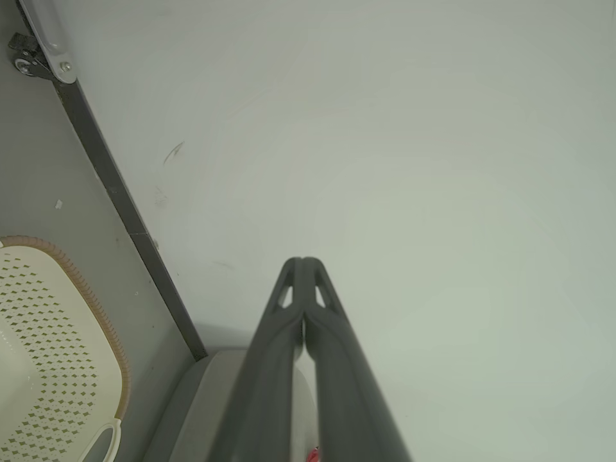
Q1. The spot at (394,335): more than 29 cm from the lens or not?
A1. Yes.

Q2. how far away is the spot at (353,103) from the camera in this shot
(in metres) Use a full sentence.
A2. The z-distance from the camera to the spot at (353,103) is 0.47 m.

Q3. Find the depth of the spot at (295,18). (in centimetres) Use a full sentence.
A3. The z-distance from the camera to the spot at (295,18) is 42 cm.

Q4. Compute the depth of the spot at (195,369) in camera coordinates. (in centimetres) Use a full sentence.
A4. From where the picture was taken, the spot at (195,369) is about 73 cm away.

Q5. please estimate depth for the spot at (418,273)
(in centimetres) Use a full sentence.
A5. The estimated depth of the spot at (418,273) from the camera is 62 cm.

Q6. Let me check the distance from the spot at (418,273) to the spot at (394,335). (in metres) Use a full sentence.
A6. The segment joining the spot at (418,273) and the spot at (394,335) has a length of 0.18 m.

